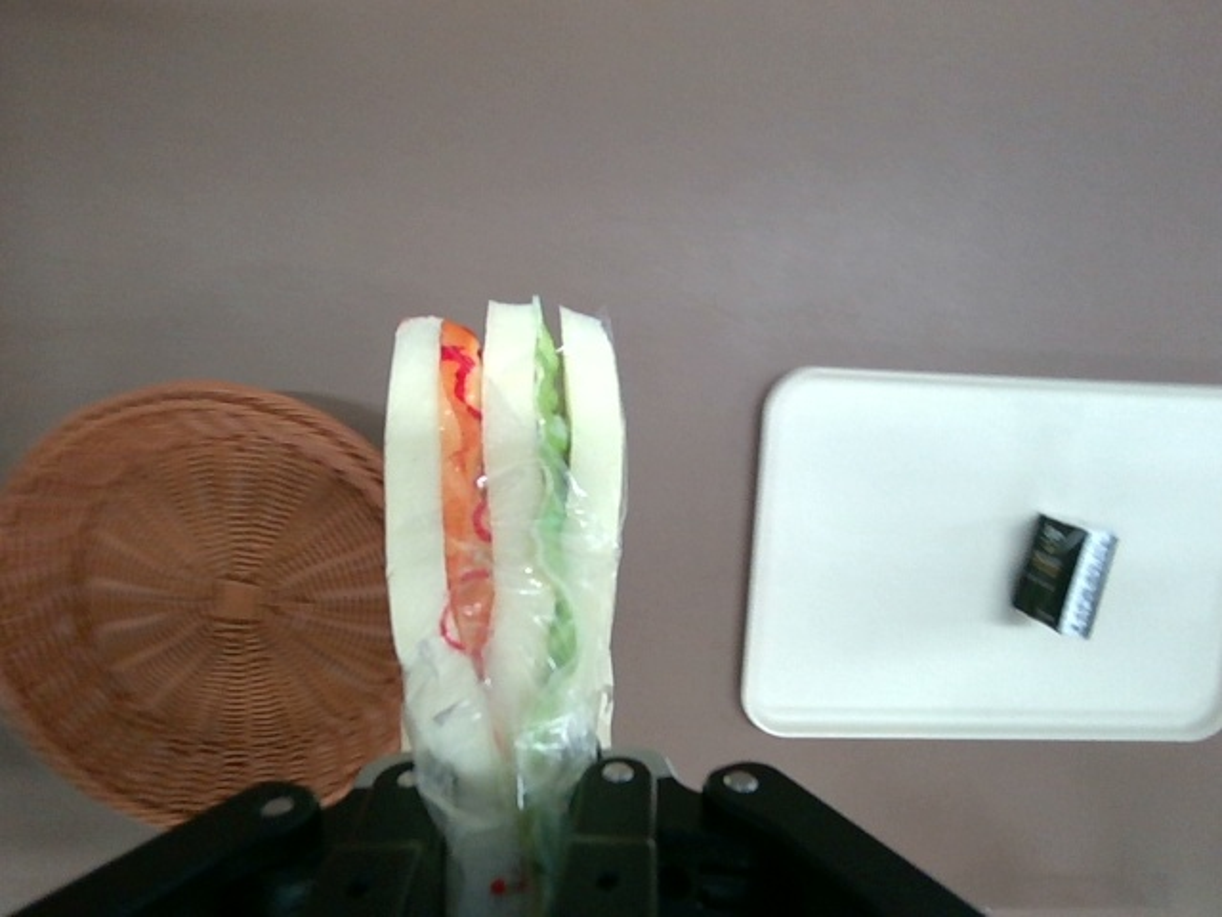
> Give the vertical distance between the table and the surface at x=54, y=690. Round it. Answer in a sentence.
Its height is 0.04 m.
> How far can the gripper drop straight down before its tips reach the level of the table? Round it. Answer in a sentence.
The drop is 0.35 m.
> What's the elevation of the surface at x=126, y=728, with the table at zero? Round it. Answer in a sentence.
It's 0.02 m up.
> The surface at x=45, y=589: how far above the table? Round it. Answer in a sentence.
It's 0.03 m up.
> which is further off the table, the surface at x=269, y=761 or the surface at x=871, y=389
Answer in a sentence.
The surface at x=269, y=761 is higher.
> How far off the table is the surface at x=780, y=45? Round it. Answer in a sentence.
Its height is 0.00 m.
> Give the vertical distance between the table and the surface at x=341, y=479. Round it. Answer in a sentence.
It's 0.02 m up.
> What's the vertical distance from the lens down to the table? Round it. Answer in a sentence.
The camera is at 0.50 m.
